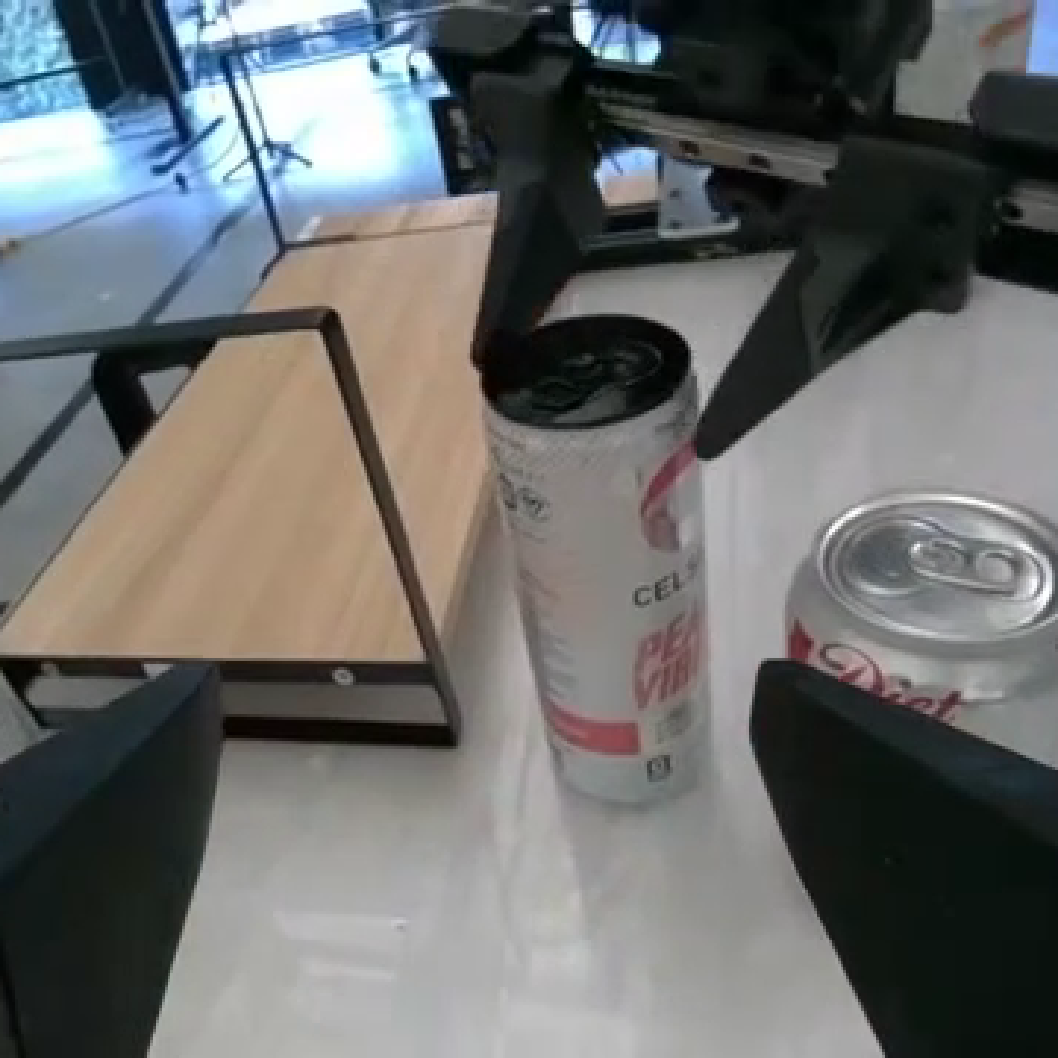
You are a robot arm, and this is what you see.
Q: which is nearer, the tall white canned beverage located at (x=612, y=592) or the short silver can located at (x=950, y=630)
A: It's the short silver can.
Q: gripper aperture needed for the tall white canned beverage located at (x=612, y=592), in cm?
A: About 5.3cm.
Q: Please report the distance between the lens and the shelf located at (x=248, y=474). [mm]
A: Its depth is about 469mm.
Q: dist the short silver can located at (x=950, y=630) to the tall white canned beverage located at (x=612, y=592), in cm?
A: Roughly 8.4cm in a straight line.
